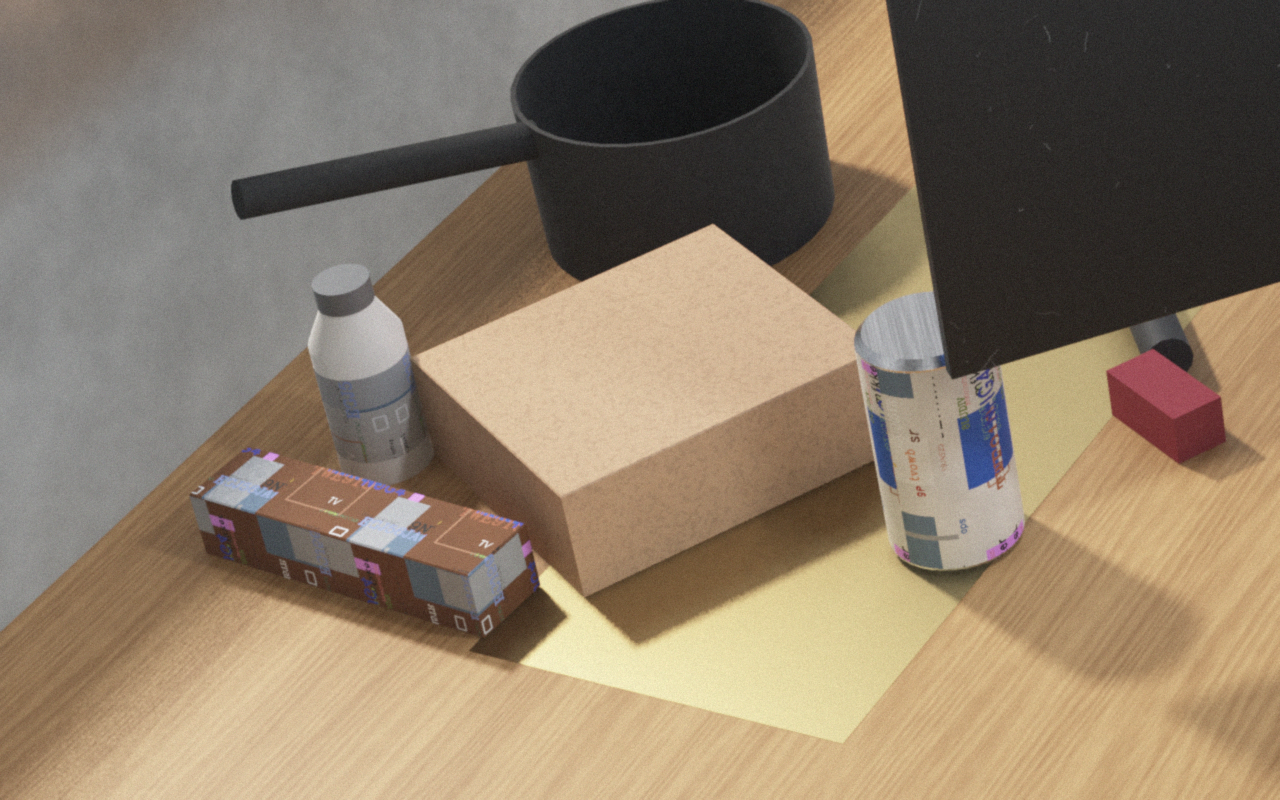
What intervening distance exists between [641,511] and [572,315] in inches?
5.99

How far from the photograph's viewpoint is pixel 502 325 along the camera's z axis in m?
1.929

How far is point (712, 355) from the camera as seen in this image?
6.129 feet

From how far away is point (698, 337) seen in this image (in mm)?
1885

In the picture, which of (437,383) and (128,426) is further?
(128,426)

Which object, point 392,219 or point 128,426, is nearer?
point 128,426

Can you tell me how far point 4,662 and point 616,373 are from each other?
13.30 inches

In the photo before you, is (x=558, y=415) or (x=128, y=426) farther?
(x=128, y=426)

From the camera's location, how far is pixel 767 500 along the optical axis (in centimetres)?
184.9

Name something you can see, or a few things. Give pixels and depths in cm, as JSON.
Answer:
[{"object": "block", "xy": [1166, 406], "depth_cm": 181.8}, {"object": "bottle", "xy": [366, 380], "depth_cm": 190.1}]

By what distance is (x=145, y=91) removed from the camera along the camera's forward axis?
86.40 inches

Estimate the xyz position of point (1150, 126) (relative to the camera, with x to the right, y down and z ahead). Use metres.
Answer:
(0.226, -0.121, 1.652)

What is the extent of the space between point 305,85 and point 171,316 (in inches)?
7.08

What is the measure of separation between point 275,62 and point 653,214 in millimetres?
377

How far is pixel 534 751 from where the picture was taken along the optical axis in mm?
1725

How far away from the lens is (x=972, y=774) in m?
1.654

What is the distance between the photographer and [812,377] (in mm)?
1834

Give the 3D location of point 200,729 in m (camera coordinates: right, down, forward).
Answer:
(-0.210, 0.158, 1.787)
